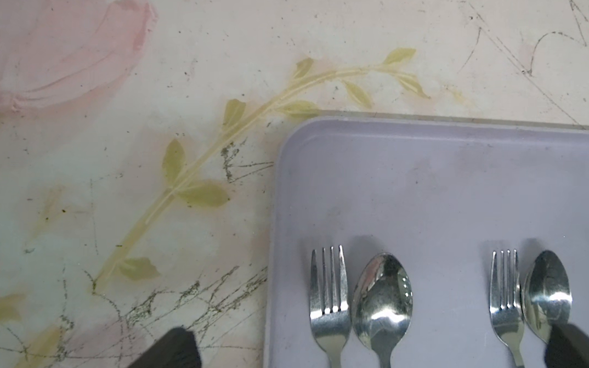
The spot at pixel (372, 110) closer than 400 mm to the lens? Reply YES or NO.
YES.

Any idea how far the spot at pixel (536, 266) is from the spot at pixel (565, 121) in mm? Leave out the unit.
121

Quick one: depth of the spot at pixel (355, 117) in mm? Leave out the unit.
255

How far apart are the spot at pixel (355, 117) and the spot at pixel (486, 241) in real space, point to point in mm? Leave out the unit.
122

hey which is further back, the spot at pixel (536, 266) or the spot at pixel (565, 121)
spot at pixel (565, 121)

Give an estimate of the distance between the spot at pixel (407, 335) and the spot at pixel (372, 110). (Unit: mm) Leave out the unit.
142

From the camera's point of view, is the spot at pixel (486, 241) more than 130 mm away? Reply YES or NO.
YES.

